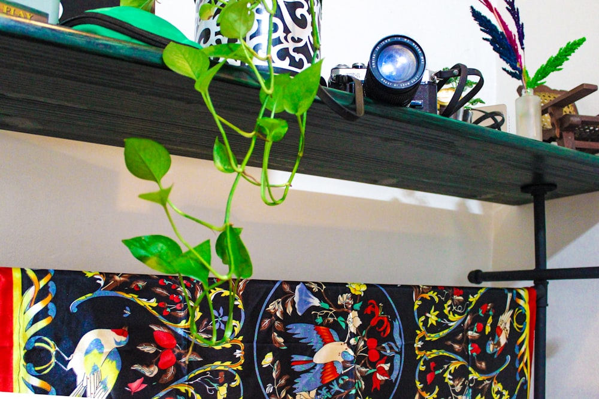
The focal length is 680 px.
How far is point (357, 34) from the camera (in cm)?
122.1
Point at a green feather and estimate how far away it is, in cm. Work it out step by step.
Position in the image: (553, 63)
Endpoints: (526, 86), (584, 37)
Apparent size = √((584 − 526)² + (86 − 37)²) = 76 px
Physical size ≈ 11.7 cm
Distance from the camera = focal length × physical size / apparent size = 680 × 11.7 / 76 = 104.7 cm
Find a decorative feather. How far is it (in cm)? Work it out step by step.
Position in the image: (499, 43)
Endpoints: (471, 6), (522, 78)
Apparent size = √((522 − 471)² + (78 − 6)²) = 88 px
Physical size ≈ 13.6 cm
Distance from the camera = focal length × physical size / apparent size = 680 × 13.6 / 88 = 105.1 cm
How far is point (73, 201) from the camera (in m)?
0.942
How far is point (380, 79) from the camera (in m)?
0.766
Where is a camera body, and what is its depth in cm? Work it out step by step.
Position in the image: (360, 73)
Endpoints: (331, 73), (435, 96)
Apparent size = √((435 − 331)² + (96 − 73)²) = 107 px
Physical size ≈ 13.7 cm
Distance from the camera = focal length × physical size / apparent size = 680 × 13.7 / 107 = 87.1 cm
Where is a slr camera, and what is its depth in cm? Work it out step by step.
Position in the image: (391, 75)
Endpoints: (331, 69), (434, 80)
Apparent size = √((434 − 331)² + (80 − 69)²) = 104 px
Physical size ≈ 11.8 cm
Distance from the camera = focal length × physical size / apparent size = 680 × 11.8 / 104 = 77.2 cm
